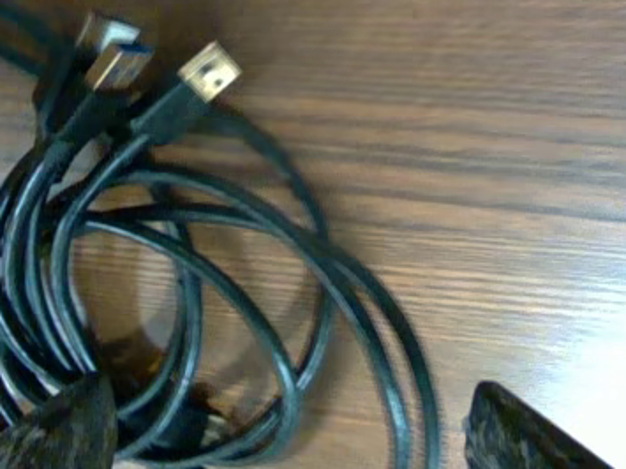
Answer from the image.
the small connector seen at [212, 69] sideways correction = Left 23 millimeters.
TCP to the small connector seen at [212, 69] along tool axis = 83 millimeters.
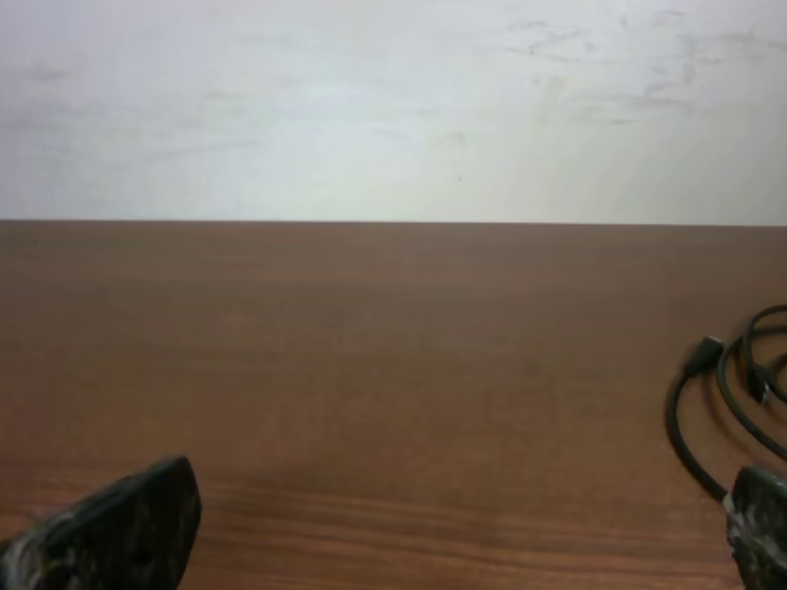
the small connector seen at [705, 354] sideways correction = Right 169 millimeters.
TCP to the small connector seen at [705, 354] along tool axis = 268 millimeters.
